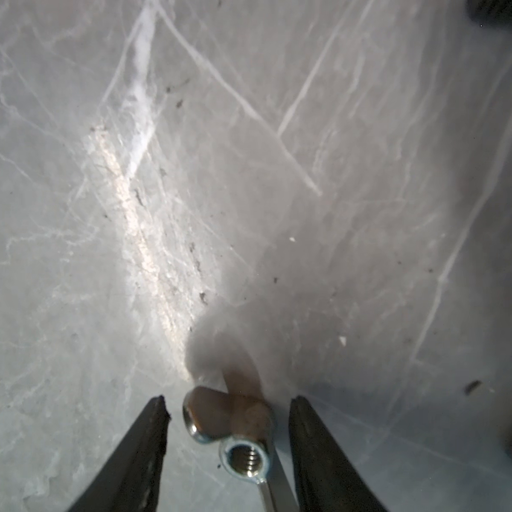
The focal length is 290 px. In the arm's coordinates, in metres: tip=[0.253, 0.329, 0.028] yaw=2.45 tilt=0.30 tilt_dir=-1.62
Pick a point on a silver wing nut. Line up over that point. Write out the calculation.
Silver wing nut: at (228, 421)
Where the gripper would land: (224, 412)
Error right in the image ≈ 0.001 m
Error up in the image ≈ -0.003 m
Image right, in the arm's axes = (cos(yaw), sin(yaw)) = (cos(2.45), sin(2.45)) = (-0.770, 0.638)
Image up, in the arm's axes = (-sin(yaw), cos(yaw)) = (-0.638, -0.770)
Move = error right × image right + error up × image up = 0.001 × (-0.770, 0.638) + (-0.003) × (-0.638, -0.770) = (0.001, 0.003) m
New position = tip + move = (0.253, 0.329) + (0.001, 0.003) = (0.254, 0.332) m
Distance to move = √(0.001² + 0.003²) = 0.003 m
Lined up to begin with (within 0.02 m)? 0.003 < 0.02, so yes
